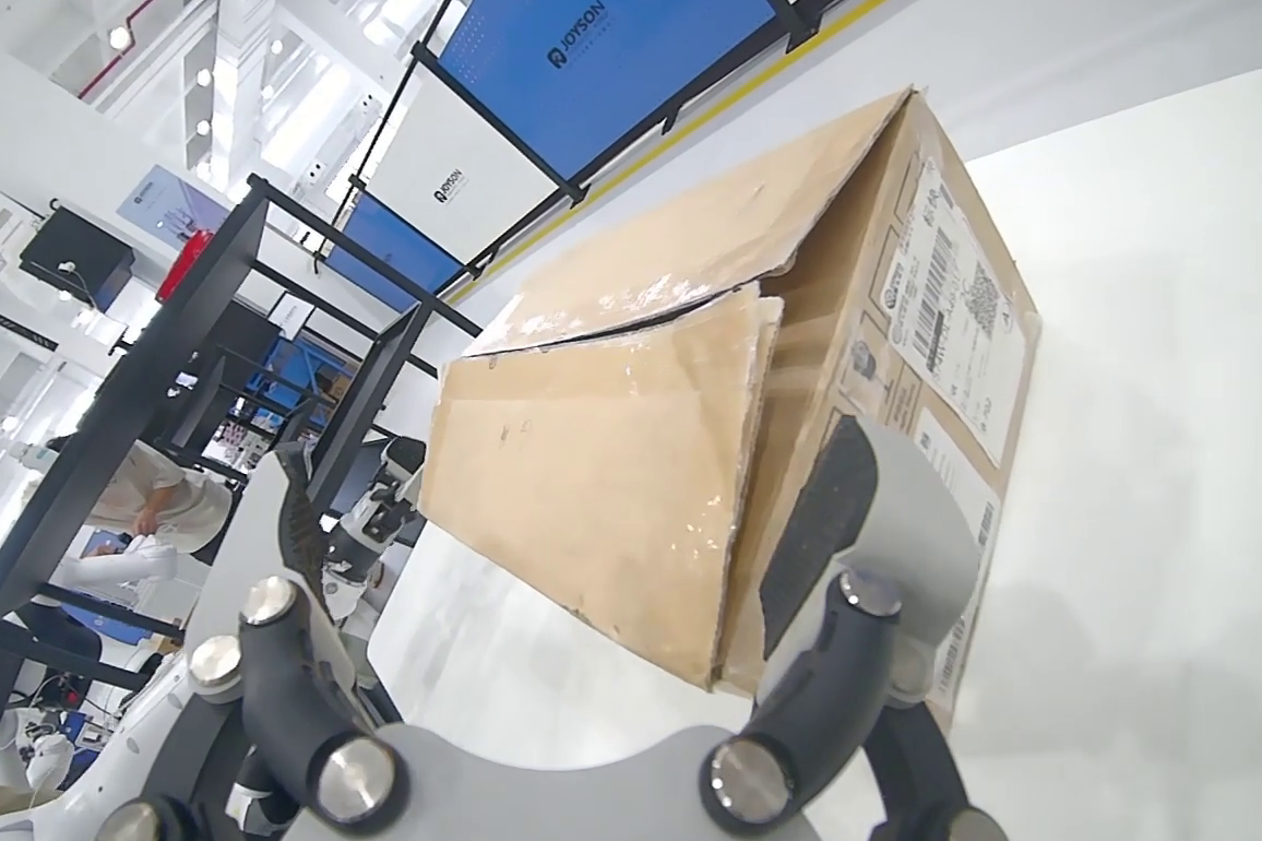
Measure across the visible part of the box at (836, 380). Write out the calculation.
Real size ≈ 31.6 cm
Opposite edges: (486, 555), (1025, 287)
Size in the image = √((1025 − 486)² + (555 − 287)²) = 602 px
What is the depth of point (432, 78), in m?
2.61
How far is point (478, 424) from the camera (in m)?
0.35
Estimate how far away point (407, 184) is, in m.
3.35
